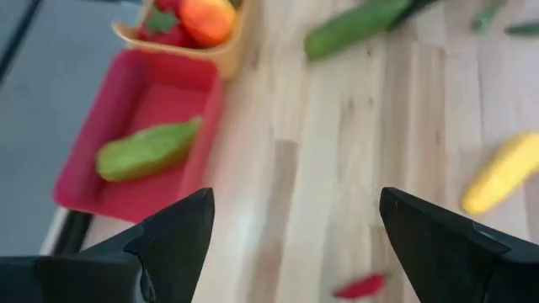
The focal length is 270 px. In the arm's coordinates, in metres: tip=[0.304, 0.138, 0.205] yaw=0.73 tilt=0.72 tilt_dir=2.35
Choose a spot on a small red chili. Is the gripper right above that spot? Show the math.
Small red chili: at (365, 286)
Where the gripper would land: (290, 240)
Gap right in the image ≈ 0.076 m
Gap up in the image ≈ -0.047 m
Image right, in the arm's axes = (cos(yaw), sin(yaw)) = (cos(0.73), sin(0.73)) = (0.745, 0.667)
Image up, in the arm's axes = (-sin(yaw), cos(yaw)) = (-0.667, 0.745)
Move = gap right · image right + gap up · image up = 0.076 · (0.745, 0.667) + (-0.047) · (-0.667, 0.745) = (0.088, 0.016) m
Target = tip + move = (0.304, 0.138) + (0.088, 0.016) = (0.392, 0.154) m
Length of the move = √(0.088² + 0.016²) = 0.089 m
Lined up (within 0.02 m)? 0.089 ≥ 0.02, so no
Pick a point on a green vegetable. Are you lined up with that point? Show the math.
Green vegetable: at (133, 156)
Where the gripper would land: (290, 240)
Gap right in the image ≈ -0.171 m
Gap up in the image ≈ 0.083 m
Image right, in the arm's axes = (cos(yaw), sin(yaw)) = (cos(0.73), sin(0.73)) = (0.745, 0.667)
Image up, in the arm's axes = (-sin(yaw), cos(yaw)) = (-0.667, 0.745)
Move = gap right · image right + gap up · image up = -0.171 · (0.745, 0.667) + 0.083 · (-0.667, 0.745) = (-0.183, -0.052) m
Target = tip + move = (0.304, 0.138) + (-0.183, -0.052) = (0.121, 0.086) m
Length of the move = √((-0.183)² + (-0.052)²) = 0.190 m
Lined up (within 0.02 m)? 0.190 ≥ 0.02, so no
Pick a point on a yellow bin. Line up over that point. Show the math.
Yellow bin: at (225, 55)
Where the gripper would land: (290, 240)
Gap right in the image ≈ -0.072 m
Gap up in the image ≈ 0.197 m
Image right, in the arm's axes = (cos(yaw), sin(yaw)) = (cos(0.73), sin(0.73)) = (0.745, 0.667)
Image up, in the arm's axes = (-sin(yaw), cos(yaw)) = (-0.667, 0.745)
Move = gap right · image right + gap up · image up = -0.072 · (0.745, 0.667) + 0.197 · (-0.667, 0.745) = (-0.185, 0.099) m
Target = tip + move = (0.304, 0.138) + (-0.185, 0.099) = (0.119, 0.237) m
Length of the move = √((-0.185)² + 0.099²) = 0.210 m
Already lined up (within 0.02 m)? 0.210 ≥ 0.02, so no
